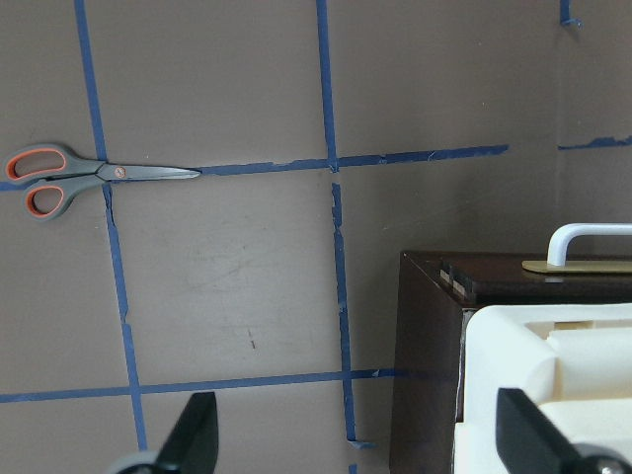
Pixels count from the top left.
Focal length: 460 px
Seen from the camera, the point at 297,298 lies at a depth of 0.51 m.
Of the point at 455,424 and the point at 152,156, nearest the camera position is the point at 455,424.
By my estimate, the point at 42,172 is 0.48 m from the camera.
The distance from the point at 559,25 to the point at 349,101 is 0.23 m.
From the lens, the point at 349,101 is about 0.47 m away.
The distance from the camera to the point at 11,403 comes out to 0.53 m.
